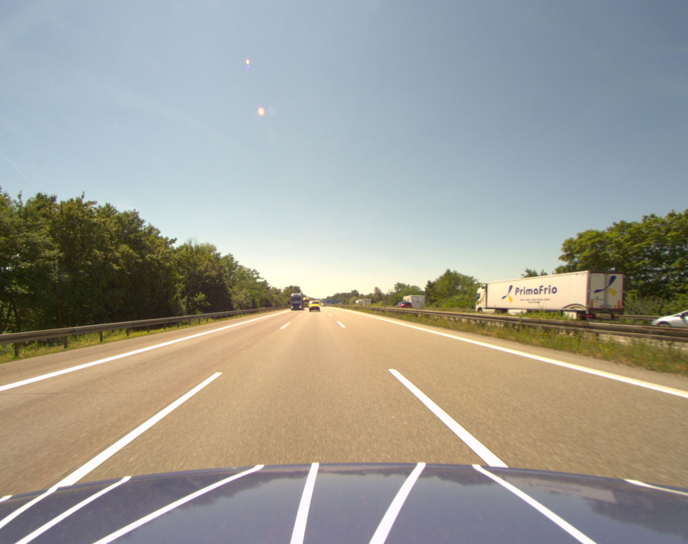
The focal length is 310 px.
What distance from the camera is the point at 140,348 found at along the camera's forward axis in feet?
36.6

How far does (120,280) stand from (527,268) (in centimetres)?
5087

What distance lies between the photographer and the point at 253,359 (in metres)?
8.72

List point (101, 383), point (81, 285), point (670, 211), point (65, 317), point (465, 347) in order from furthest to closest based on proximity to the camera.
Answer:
point (670, 211), point (65, 317), point (81, 285), point (465, 347), point (101, 383)

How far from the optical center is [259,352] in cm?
1004

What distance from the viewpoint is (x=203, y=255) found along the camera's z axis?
4059 cm

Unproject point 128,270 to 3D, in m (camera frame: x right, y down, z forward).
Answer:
(-15.22, -0.08, 20.75)

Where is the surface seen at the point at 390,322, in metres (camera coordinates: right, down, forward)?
(3.38, 3.94, 24.19)

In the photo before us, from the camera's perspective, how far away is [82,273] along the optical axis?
16.7 metres

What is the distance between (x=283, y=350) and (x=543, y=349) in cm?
833

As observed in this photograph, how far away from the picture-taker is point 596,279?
24.3 m

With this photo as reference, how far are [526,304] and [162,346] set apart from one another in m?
31.5

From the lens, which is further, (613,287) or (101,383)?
(613,287)

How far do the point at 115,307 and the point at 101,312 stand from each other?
829 mm

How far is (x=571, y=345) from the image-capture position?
1014cm

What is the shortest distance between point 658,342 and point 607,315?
1925 cm

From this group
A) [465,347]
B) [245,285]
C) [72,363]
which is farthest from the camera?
[245,285]

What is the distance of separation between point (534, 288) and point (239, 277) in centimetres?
5686

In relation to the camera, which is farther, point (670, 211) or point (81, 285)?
point (670, 211)

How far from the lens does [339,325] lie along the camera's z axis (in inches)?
836

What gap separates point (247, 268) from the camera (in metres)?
72.8

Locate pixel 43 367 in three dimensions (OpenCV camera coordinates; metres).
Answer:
(-8.48, 2.66, 7.79)

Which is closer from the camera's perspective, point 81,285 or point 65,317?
point 81,285
